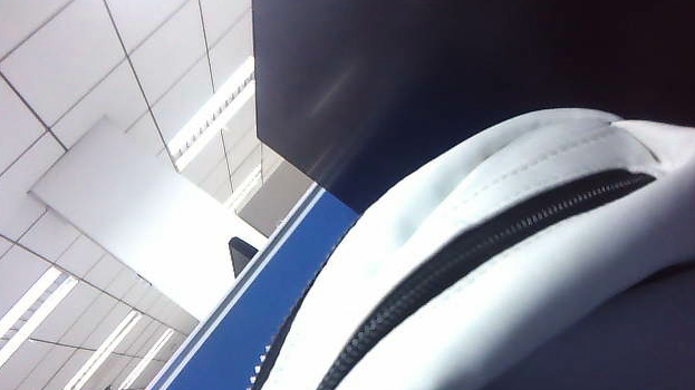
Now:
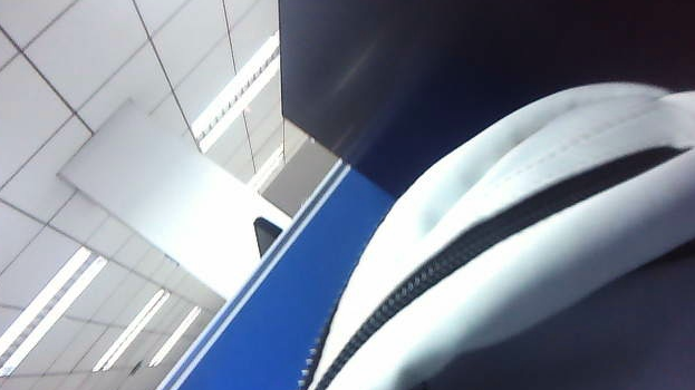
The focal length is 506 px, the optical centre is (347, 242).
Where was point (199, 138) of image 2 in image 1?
[175, 157]
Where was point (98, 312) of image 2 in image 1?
[67, 333]
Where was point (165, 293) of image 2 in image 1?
[137, 314]
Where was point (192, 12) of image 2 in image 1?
[171, 32]
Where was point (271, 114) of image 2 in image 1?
[249, 133]
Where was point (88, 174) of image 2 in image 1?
[60, 192]
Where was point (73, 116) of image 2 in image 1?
[46, 133]
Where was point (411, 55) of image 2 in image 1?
[385, 79]
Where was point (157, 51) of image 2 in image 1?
[135, 69]
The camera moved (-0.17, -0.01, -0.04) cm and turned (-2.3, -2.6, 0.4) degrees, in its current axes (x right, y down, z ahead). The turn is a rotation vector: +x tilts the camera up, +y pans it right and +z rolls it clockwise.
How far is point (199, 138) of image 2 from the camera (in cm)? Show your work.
Same point in image 1: (175, 157)
Lens distortion: small
Without the rotation = (175, 157) rotated by (2.3, 2.6, -0.4) degrees = (198, 138)
Disparity in x = 198 - 199 = -1 px, too small to triangulate
Depth by eye ≈ 327.9 cm
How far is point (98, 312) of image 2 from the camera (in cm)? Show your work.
Same point in image 1: (67, 333)
Lens distortion: small
Without the rotation = (67, 333) rotated by (2.3, 2.6, -0.4) degrees = (98, 312)
Disparity in x = 98 - 98 = 0 px, too small to triangulate
Depth by eye ≈ 358.0 cm
